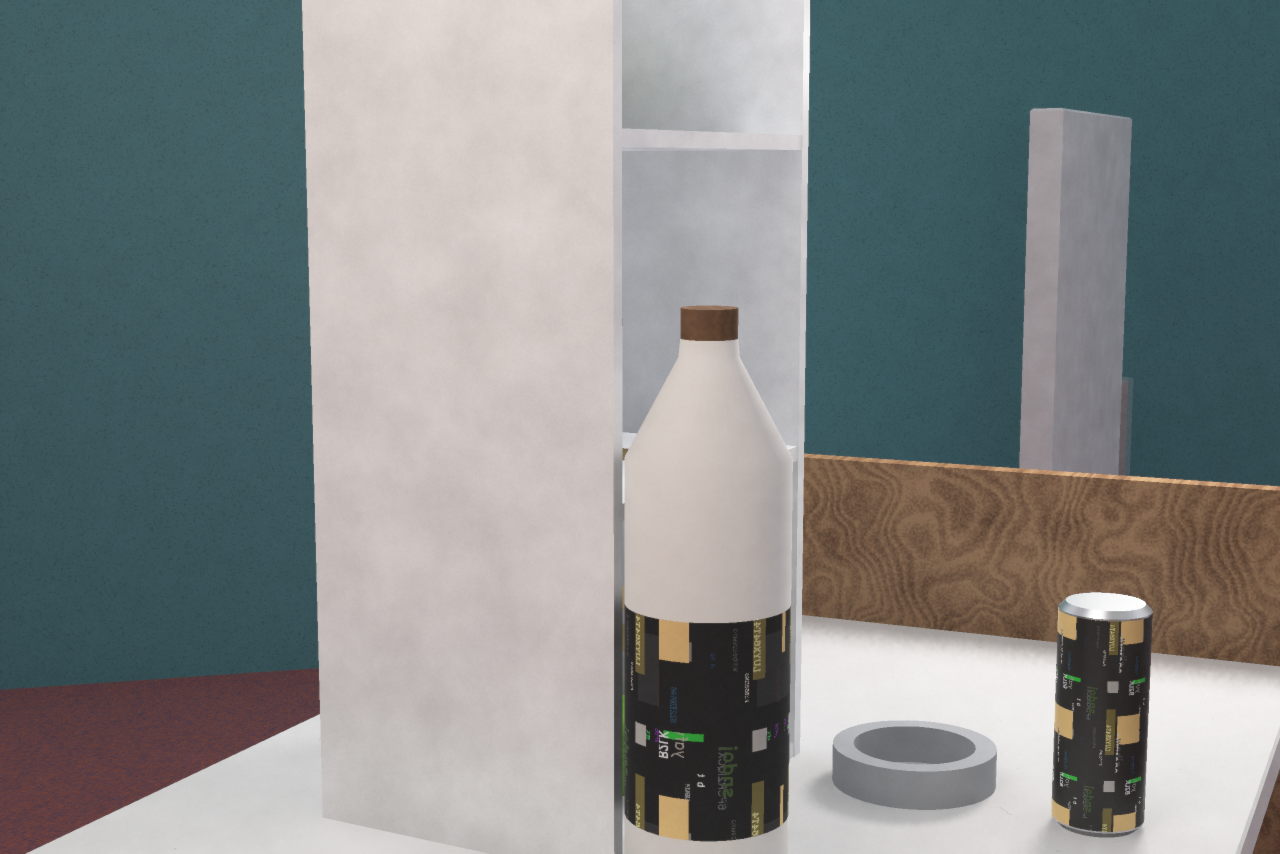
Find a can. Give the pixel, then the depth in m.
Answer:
(1101, 714), 1.033 m

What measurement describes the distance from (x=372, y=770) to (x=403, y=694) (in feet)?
0.178

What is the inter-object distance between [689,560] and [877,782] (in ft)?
0.871

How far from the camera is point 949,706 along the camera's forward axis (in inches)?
51.23

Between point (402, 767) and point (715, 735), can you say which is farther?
point (402, 767)

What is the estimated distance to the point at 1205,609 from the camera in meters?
1.424

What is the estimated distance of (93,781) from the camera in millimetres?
3150

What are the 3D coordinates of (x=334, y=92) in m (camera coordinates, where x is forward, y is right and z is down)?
(1.008, -0.170, -0.186)

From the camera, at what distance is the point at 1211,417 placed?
4325mm

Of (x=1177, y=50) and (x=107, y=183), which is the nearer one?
(x=107, y=183)

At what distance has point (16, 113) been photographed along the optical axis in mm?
3558

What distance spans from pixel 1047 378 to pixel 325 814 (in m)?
2.111

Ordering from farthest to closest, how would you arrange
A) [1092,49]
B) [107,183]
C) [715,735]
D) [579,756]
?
[1092,49] → [107,183] → [579,756] → [715,735]

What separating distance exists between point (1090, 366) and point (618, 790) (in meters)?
2.440

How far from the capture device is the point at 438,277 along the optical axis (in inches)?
38.97

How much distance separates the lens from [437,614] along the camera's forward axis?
3.342ft

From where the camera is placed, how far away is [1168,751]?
120.1 cm

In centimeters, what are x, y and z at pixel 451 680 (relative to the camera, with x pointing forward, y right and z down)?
(102.0, -10.6, 14.2)
